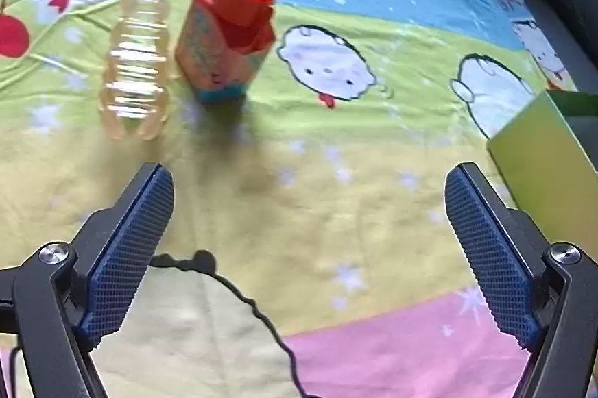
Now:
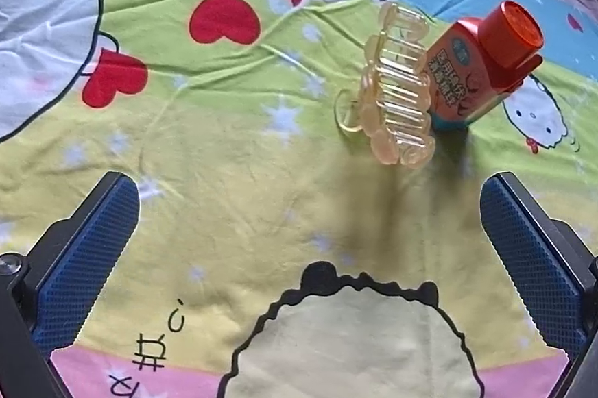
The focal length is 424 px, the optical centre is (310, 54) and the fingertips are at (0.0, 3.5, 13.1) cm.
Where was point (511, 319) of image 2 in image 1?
[317, 280]
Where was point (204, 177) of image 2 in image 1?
out of view
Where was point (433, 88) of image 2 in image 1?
[192, 62]
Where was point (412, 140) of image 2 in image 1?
[137, 113]
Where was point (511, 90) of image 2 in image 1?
[260, 48]
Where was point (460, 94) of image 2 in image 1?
[210, 63]
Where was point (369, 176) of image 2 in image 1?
[131, 156]
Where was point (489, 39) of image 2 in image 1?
[220, 2]
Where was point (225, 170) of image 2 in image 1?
[0, 169]
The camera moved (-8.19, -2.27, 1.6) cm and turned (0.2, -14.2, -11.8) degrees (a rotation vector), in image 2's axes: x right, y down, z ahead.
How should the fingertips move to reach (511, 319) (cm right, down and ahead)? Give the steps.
Match in image 1: (317, 280)
Lens distortion: too large to triangulate
Estimated depth ≈ 17.8 cm
Right of the camera ≈ 10.9 cm
Down from the camera ≈ 14.4 cm
Offset = (right, down, depth) - fingertips = (10.9, 14.4, 17.8) - (0.0, 3.5, 13.1) = (10.9, 10.9, 4.7) cm
If I closed now, would that point be between the fingertips? no
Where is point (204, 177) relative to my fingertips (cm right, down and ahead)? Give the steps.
Match in image 1: out of view, so can't triangulate
Estimated depth ≈ 18.0 cm
Right of the camera ≈ -4.7 cm
Down from the camera ≈ 5.5 cm
Offset = (right, down, depth) - fingertips = (-4.7, 5.5, 18.0) - (0.0, 3.5, 13.1) = (-4.7, 2.0, 4.9) cm
If I closed now, would that point be between the fingertips? no
